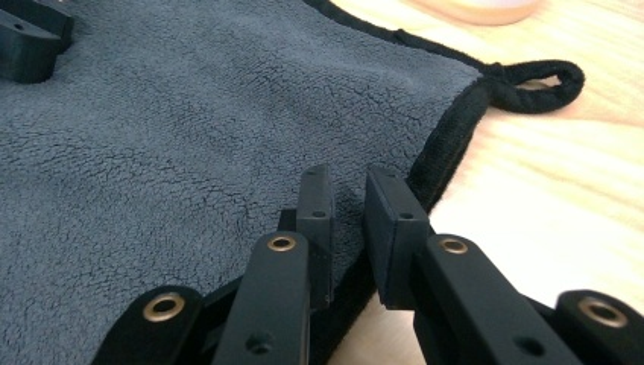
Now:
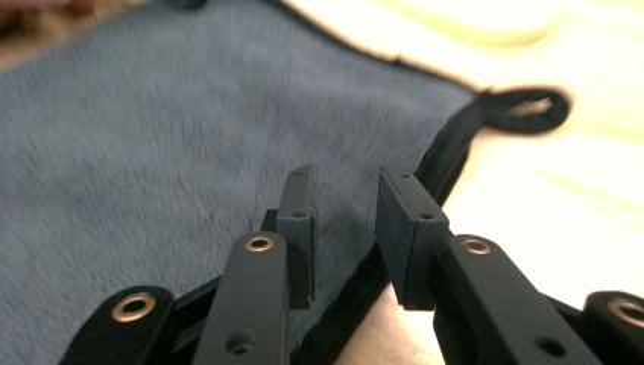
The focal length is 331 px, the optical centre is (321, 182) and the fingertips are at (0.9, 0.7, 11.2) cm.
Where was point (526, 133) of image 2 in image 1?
[534, 112]
